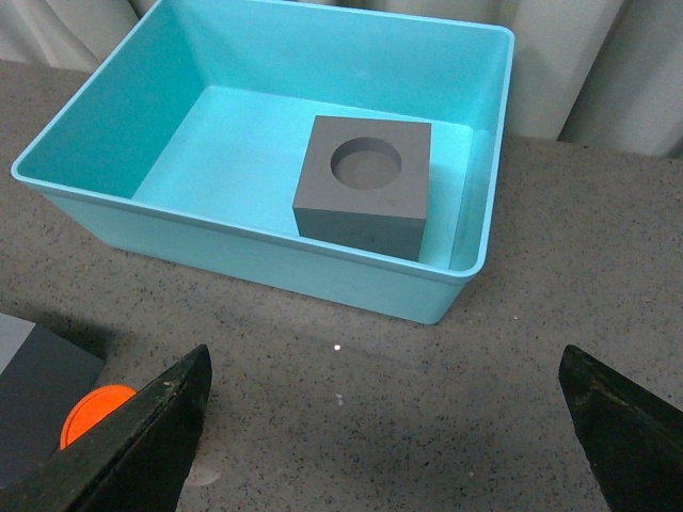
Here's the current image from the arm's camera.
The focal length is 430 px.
Which has the larger depth value, pixel column 318, row 413 or pixel column 132, row 105?

pixel column 132, row 105

From this vantage point, how far off is the box at column 268, row 257? (in inches)

11.4 in

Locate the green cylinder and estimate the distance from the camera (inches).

This image doesn't seem to have a green cylinder in it.

